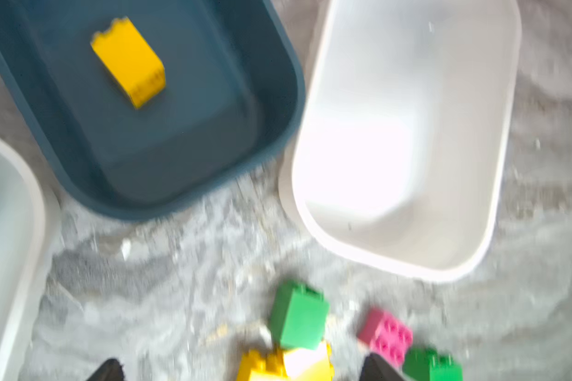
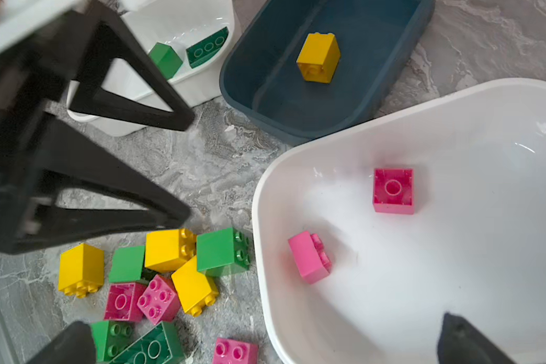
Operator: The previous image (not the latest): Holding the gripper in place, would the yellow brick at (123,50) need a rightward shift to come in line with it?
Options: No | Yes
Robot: Yes
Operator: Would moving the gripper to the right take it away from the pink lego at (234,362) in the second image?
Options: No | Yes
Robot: Yes
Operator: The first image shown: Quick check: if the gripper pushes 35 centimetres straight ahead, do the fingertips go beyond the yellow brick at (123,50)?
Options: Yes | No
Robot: Yes
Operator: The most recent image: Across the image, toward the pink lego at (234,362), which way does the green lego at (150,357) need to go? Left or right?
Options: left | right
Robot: right
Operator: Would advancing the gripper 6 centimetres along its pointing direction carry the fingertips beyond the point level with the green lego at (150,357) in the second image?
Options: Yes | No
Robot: No
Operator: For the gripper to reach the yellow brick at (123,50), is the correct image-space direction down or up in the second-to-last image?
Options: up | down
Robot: up
